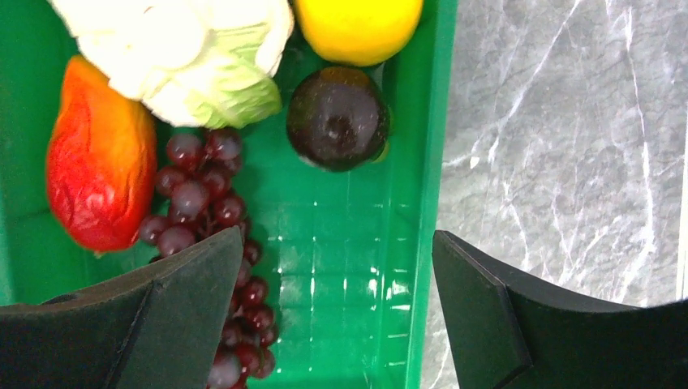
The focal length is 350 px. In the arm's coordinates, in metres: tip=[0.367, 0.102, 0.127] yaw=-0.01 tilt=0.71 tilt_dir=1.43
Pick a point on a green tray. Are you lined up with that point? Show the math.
Green tray: pixel (345, 224)
Spot straight below the gripper: (326, 192)
Error right in the picture ≈ 0.014 m
Error up in the picture ≈ -0.026 m
Picture right, in the arm's axes = (cos(yaw), sin(yaw)) = (cos(-0.01), sin(-0.01)) = (1.000, -0.010)
Picture up, in the arm's axes = (-sin(yaw), cos(yaw)) = (0.010, 1.000)
Move = error right × picture right + error up × picture up = 0.014 × (1.000, -0.010) + (-0.026) × (0.010, 1.000) = (0.014, -0.026) m
Target = tip + move = (0.367, 0.102) + (0.014, -0.026) = (0.381, 0.076) m
Length of the move = √(0.014² + (-0.026)²) = 0.030 m
Lined up (within 0.02 m)? 0.030 ≥ 0.02, so no
